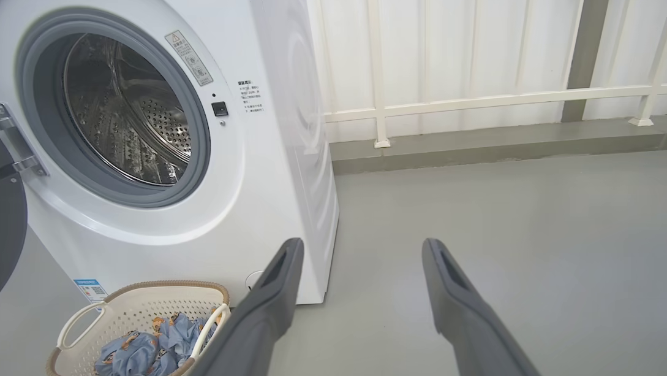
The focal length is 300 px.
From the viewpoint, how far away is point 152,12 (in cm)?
43.7

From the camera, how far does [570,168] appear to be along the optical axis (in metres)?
1.079

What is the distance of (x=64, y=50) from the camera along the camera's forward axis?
523 millimetres

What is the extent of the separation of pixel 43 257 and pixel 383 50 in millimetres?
1465

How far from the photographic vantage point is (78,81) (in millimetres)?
617

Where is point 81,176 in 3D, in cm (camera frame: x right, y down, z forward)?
(-47.2, -2.2, 58.6)

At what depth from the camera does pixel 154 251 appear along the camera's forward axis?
2.088 feet

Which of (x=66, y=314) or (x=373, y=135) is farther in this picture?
(x=373, y=135)

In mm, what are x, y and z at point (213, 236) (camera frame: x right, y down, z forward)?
(-232, 94, 602)

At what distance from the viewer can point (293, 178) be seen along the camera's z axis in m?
0.532

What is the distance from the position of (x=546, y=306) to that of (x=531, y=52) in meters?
1.023

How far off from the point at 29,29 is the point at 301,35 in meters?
0.445

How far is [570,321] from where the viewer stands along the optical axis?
551 mm

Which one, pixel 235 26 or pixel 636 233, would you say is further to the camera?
pixel 636 233

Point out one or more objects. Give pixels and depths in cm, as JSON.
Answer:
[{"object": "basket", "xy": [83, 346], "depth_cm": 56.2}, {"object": "low kerb", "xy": [512, 146], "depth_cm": 121.6}]

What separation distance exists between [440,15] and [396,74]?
0.868ft

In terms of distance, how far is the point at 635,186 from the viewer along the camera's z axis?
904 mm

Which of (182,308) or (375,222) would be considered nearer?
(182,308)
